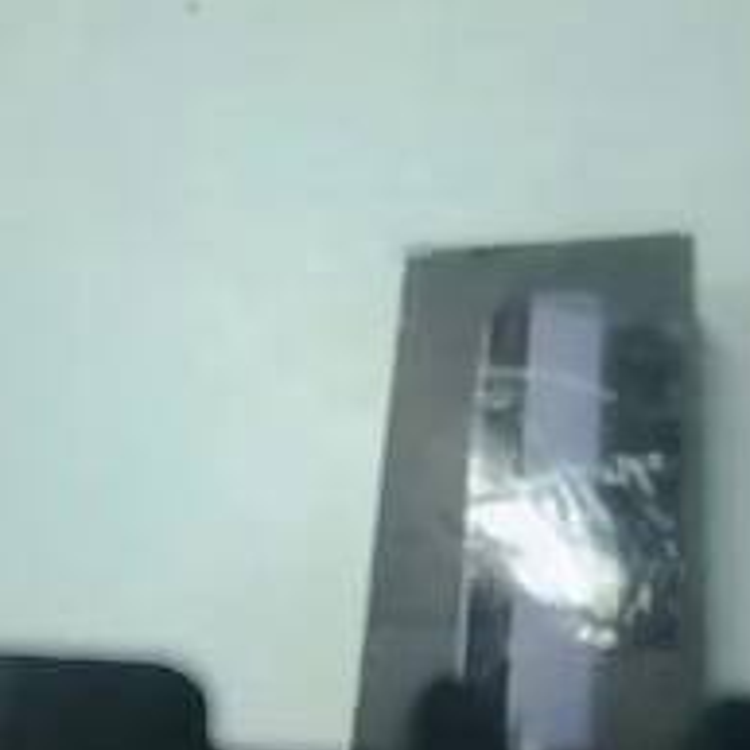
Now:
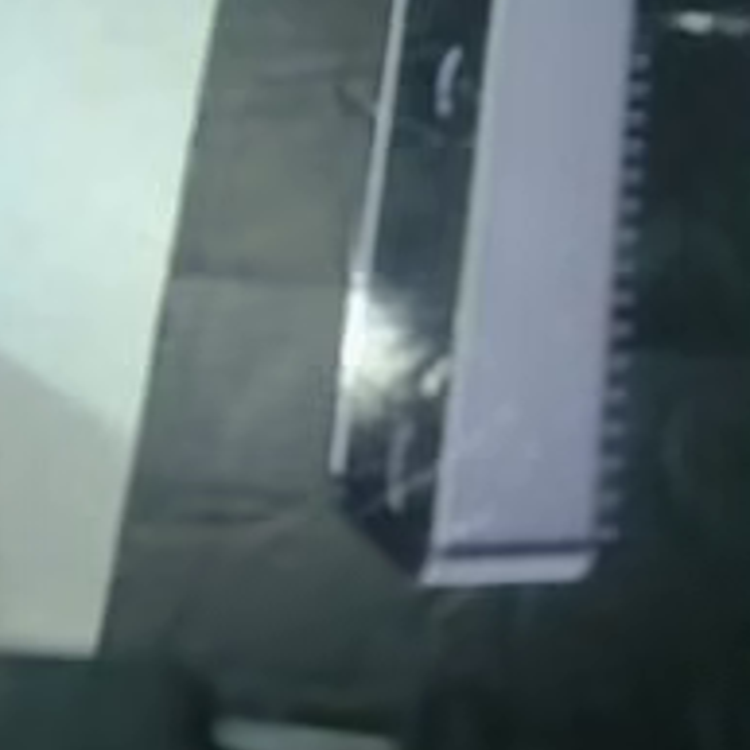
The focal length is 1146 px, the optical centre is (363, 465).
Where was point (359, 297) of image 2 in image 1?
[462, 637]
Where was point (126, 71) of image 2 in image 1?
[336, 494]
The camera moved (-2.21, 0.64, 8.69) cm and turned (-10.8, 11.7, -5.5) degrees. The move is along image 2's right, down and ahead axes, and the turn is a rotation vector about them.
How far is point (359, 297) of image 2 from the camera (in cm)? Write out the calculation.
In image 1: (462, 637)
Lens distortion: small
With the camera's turn undone = (462, 637) rotated by (10.8, -11.7, 5.5) degrees = (220, 417)
Parallax in x = 220 − 359 = -139 px
Pixels from centre = 220 − 363 = -143 px
Depth = (focal length × move right − pixels from centre × move ahead) / parallax = (1146 × (-2.21) − (-143) × 8.69) / (-139) = (-2532.66 − (-1242.67)) / (-139) = -1289.99 / (-139) = 9.3 cm
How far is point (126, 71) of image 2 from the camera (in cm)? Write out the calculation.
In image 1: (336, 494)
Lens distortion: small
With the camera's turn undone = (336, 494) rotated by (10.8, -11.7, 5.5) degrees = (103, 259)
Parallax in y = 259 − 71 = 188 px
Pixels from centre = 259 − 465 = -206 px
Depth = (focal length × move down − pixels from centre × move ahead) / parallax = (1146 × 0.64 − (-206) × 8.69) / 188 = (733.44 − (-1790.14)) / 188 = 2523.58 / 188 = 13.4 cm
